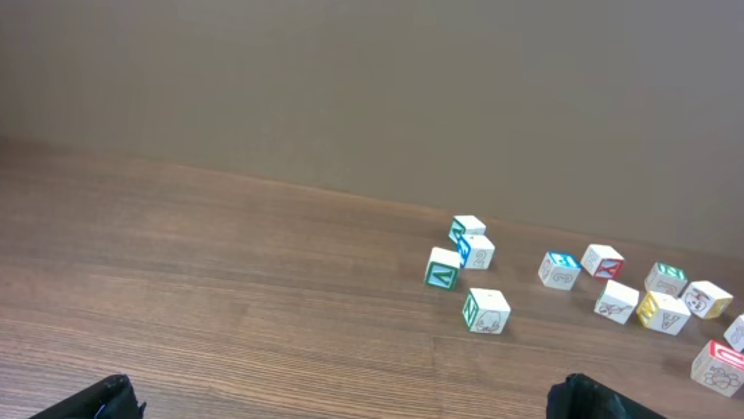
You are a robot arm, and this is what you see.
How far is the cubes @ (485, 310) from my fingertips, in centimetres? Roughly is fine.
31 cm
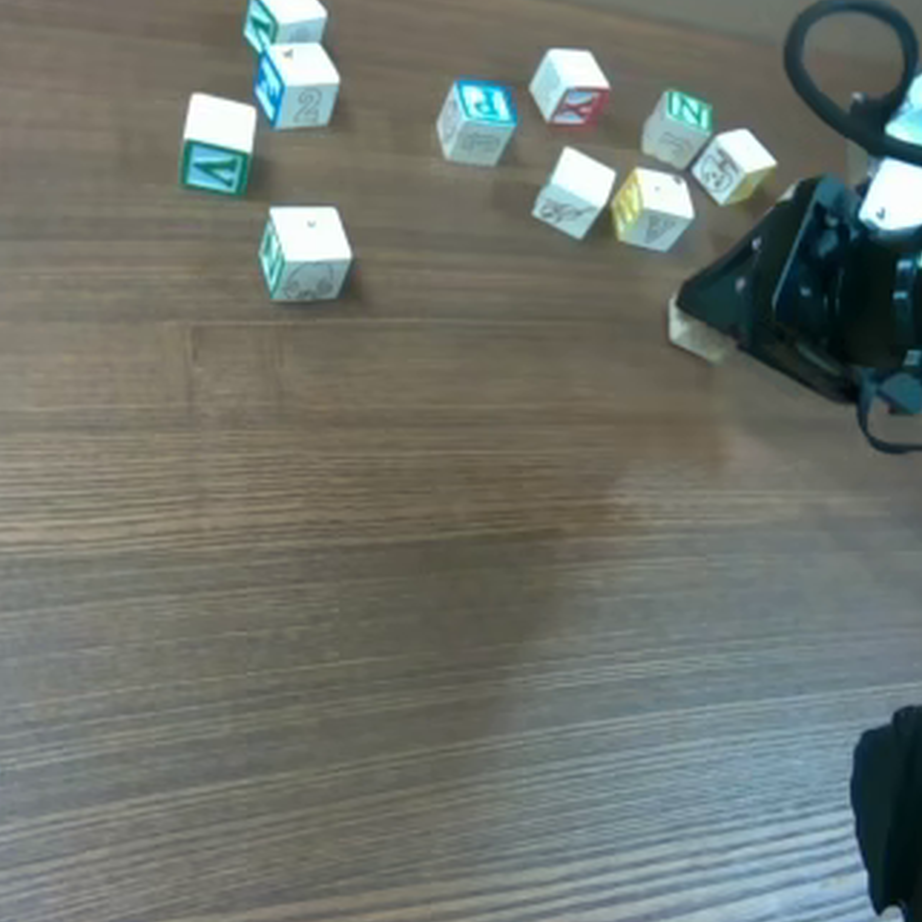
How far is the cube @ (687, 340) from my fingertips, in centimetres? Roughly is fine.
41 cm
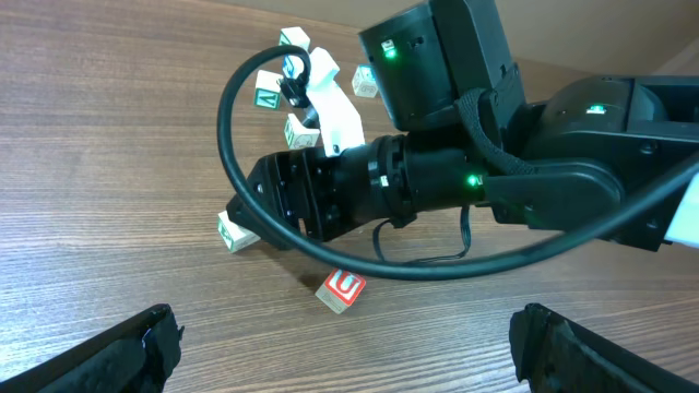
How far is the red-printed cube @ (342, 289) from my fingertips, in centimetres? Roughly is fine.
22 cm
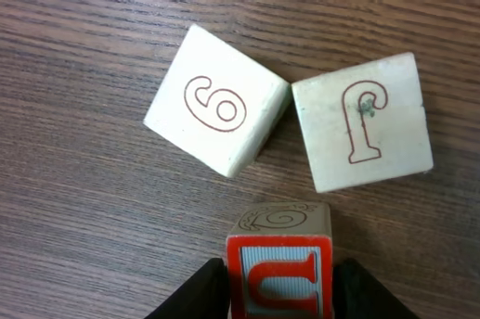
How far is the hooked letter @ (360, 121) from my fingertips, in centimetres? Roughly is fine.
5 cm
